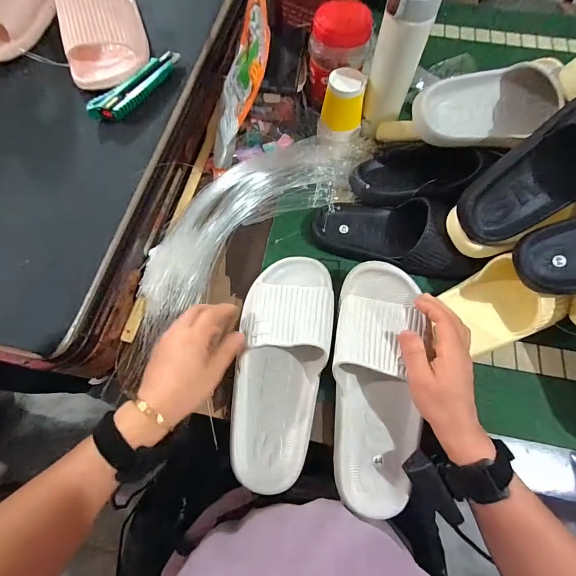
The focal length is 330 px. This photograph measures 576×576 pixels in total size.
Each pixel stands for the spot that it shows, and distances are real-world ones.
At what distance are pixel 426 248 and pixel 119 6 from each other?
1.820 ft

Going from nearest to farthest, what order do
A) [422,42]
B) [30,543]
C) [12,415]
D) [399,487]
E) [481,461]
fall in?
[30,543], [481,461], [399,487], [422,42], [12,415]

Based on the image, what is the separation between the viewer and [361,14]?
19.46 inches

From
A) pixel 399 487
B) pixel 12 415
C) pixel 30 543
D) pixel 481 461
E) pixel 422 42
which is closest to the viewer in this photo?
pixel 30 543

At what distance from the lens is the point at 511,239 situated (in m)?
0.416

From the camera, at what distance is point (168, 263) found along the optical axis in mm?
463

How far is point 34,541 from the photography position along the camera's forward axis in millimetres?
260

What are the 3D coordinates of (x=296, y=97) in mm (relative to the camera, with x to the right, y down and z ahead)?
(14, -329, 579)

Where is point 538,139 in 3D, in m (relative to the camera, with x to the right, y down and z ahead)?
(0.283, -0.167, 0.377)

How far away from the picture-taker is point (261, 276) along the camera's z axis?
1.495ft

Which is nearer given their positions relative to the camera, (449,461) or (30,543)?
(30,543)

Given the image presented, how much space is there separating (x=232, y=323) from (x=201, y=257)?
107mm

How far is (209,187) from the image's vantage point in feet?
1.701

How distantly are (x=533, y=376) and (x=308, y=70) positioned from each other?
567 millimetres

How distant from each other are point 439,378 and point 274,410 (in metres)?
0.189

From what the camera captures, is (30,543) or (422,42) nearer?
(30,543)

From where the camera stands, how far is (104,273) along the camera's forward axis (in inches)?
14.89

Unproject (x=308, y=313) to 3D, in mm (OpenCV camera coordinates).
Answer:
(25, 31, 404)

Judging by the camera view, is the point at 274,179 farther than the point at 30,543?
Yes

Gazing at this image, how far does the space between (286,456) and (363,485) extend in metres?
0.091

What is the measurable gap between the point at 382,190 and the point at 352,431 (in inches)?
13.25

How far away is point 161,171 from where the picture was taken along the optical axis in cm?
45.2

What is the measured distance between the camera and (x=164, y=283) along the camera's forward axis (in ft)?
1.497
